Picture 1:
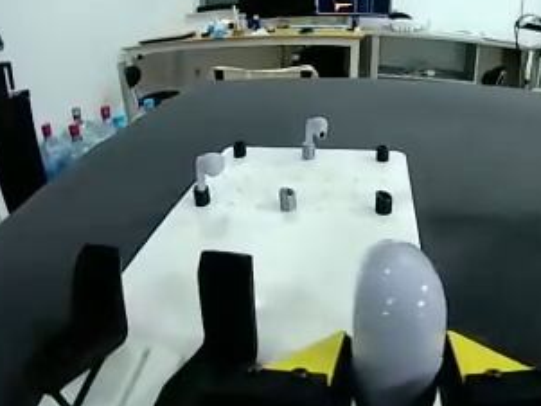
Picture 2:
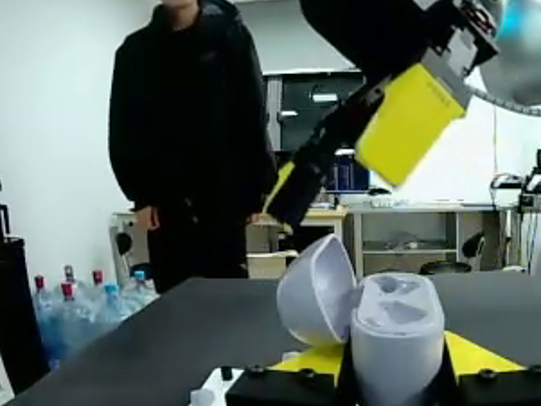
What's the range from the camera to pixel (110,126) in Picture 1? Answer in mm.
1744 mm.
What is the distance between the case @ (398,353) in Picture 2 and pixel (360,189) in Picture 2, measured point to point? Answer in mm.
2659 mm.
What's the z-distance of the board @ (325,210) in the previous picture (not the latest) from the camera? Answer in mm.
235 mm.
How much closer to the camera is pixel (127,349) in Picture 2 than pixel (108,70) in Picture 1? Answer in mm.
1962 mm.
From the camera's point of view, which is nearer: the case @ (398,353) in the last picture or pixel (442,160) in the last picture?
The case @ (398,353) in the last picture.
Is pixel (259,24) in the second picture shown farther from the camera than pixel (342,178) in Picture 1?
Yes.
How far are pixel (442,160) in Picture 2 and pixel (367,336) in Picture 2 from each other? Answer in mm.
2980 mm.
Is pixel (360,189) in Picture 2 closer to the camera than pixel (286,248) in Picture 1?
No.
